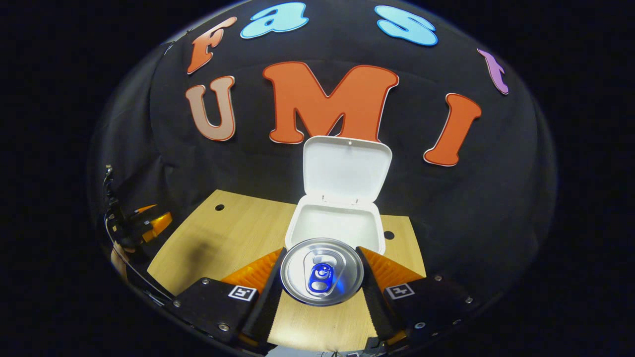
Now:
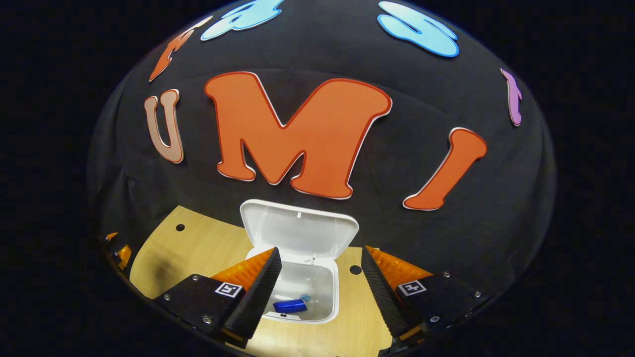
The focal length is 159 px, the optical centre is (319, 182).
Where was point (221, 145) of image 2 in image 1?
[276, 115]
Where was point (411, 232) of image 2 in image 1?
[435, 192]
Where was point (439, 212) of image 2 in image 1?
[457, 171]
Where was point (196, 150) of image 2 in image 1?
[248, 125]
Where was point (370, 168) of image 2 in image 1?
[393, 126]
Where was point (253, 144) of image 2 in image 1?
[304, 111]
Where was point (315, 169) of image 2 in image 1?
[352, 126]
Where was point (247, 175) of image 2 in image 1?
[297, 138]
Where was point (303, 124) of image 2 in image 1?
[341, 95]
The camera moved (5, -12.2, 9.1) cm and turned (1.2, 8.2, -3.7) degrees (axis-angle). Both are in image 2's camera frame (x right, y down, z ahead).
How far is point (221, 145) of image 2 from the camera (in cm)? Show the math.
Same point in image 1: (276, 115)
Lens distortion: too large to triangulate
Depth by eye: about 29.4 cm
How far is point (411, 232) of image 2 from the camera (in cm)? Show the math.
Same point in image 1: (435, 192)
Lens distortion: too large to triangulate
Depth by eye: about 48.7 cm
